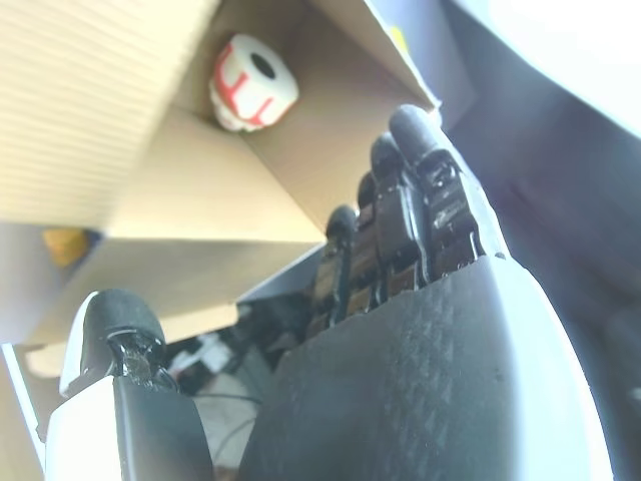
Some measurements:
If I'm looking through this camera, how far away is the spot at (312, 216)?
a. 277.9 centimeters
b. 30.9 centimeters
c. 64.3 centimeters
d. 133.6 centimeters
b
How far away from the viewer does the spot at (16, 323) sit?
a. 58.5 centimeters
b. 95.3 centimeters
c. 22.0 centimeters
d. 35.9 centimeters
d
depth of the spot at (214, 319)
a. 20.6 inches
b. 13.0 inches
b
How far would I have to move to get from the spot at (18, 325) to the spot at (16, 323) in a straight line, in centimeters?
0.6 centimeters
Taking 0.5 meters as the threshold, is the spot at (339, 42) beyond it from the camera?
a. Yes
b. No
b
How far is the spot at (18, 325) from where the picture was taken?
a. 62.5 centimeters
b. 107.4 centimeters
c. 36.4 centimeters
c
